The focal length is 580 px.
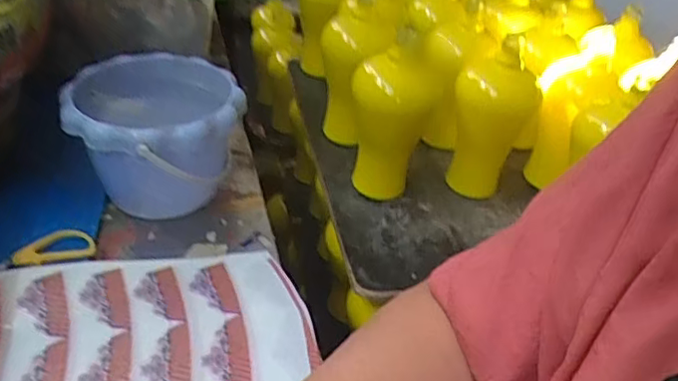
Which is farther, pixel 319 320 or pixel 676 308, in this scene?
pixel 319 320

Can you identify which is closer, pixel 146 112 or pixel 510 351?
pixel 510 351

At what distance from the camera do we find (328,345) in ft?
3.209

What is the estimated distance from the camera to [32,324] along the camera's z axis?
44.4 centimetres

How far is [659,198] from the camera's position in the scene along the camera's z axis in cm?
20.9

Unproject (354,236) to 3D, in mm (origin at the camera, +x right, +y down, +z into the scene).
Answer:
(18, 54, 682)

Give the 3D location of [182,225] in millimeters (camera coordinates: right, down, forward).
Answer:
(-147, 33, 551)

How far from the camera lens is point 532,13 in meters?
1.042

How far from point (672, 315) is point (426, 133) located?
0.613 metres

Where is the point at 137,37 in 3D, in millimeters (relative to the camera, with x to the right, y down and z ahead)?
(-236, -179, 682)

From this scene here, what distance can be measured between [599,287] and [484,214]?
1.767ft

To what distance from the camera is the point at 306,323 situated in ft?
1.556

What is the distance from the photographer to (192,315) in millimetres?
467

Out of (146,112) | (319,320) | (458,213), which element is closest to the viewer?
(146,112)

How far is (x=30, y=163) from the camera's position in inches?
22.87

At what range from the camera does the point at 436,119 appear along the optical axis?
763mm

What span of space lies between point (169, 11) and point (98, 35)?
0.092 metres

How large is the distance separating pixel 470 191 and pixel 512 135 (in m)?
0.105

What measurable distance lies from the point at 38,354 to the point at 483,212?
1.753ft

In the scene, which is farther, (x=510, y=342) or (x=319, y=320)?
(x=319, y=320)

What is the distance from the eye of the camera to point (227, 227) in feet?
1.835

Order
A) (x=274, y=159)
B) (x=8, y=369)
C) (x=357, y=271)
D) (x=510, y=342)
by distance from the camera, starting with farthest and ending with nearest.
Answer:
(x=274, y=159), (x=357, y=271), (x=8, y=369), (x=510, y=342)

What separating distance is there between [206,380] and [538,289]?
259 millimetres
